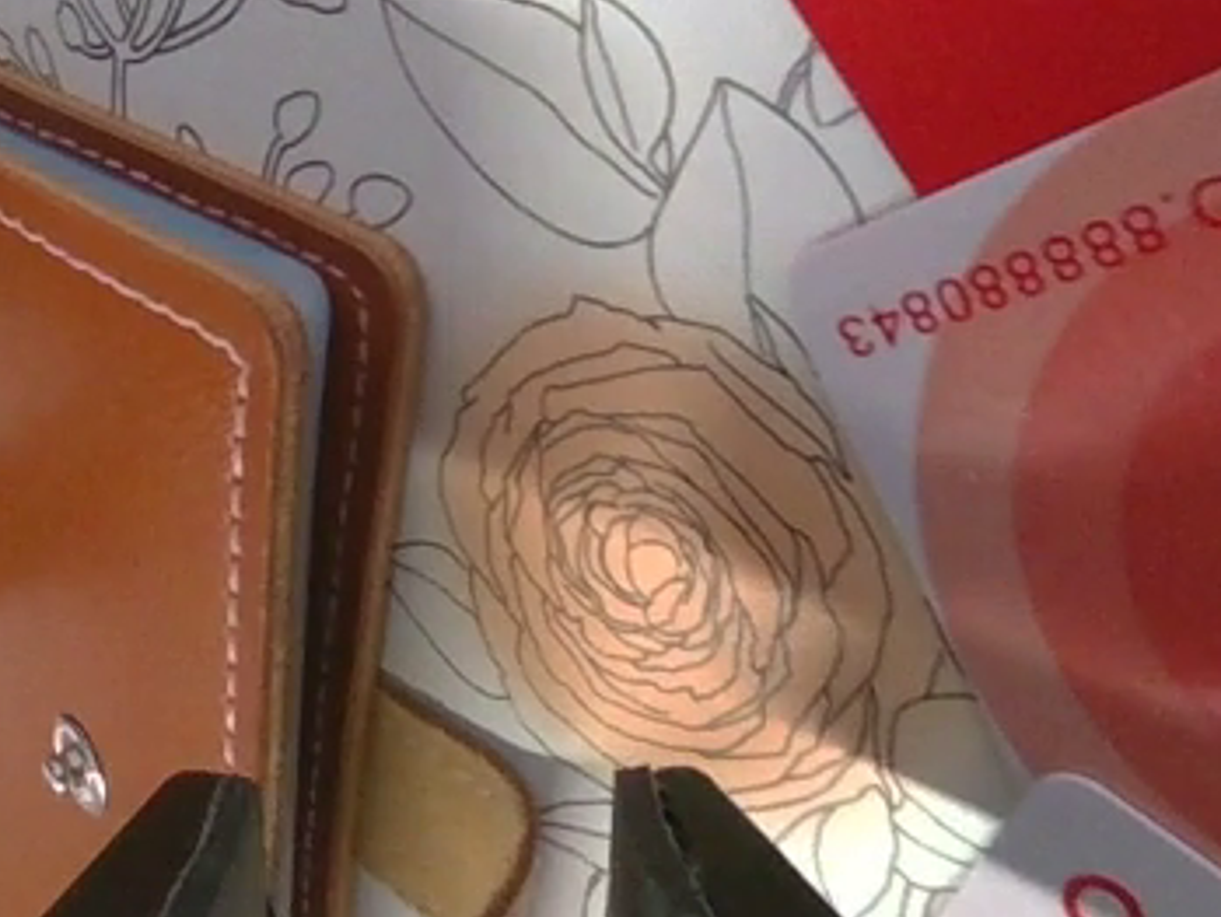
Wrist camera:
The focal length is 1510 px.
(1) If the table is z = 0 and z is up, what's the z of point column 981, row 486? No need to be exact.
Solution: 0 centimeters
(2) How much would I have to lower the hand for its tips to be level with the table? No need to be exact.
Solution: 2 centimeters
